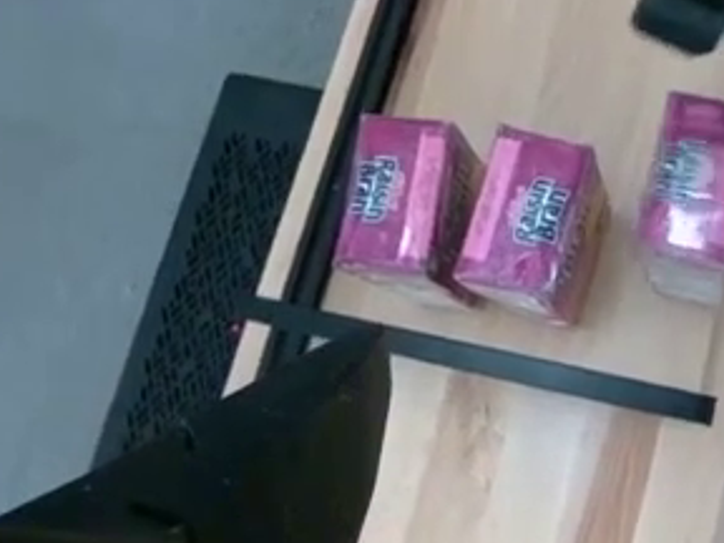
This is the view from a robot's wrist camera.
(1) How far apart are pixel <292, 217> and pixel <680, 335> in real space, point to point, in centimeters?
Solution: Estimated: 25.9 centimeters.
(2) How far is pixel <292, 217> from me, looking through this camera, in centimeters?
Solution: About 55.0 centimeters.
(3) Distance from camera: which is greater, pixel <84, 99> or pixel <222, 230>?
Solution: It would be pixel <84, 99>.
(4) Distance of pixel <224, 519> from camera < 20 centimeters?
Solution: Yes
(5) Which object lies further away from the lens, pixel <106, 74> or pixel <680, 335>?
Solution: It's pixel <106, 74>.
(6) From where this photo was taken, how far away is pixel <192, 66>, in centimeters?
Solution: Depth: 149.0 centimeters.
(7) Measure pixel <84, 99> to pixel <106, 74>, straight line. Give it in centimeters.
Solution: 5.9 centimeters
